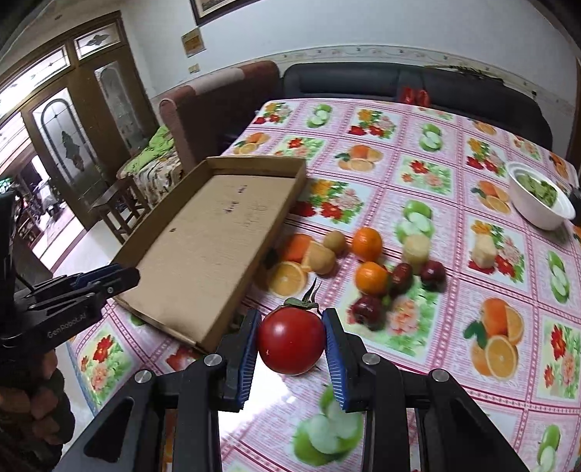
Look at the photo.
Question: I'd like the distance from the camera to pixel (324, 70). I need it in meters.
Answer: about 1.304 meters

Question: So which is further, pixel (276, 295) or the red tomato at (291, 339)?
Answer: pixel (276, 295)

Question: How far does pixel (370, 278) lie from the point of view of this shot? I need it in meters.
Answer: about 0.202 meters

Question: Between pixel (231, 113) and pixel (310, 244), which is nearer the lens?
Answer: pixel (310, 244)

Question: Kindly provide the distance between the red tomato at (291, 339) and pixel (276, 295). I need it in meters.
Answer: about 0.149 meters

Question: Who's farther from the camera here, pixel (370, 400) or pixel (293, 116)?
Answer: pixel (293, 116)

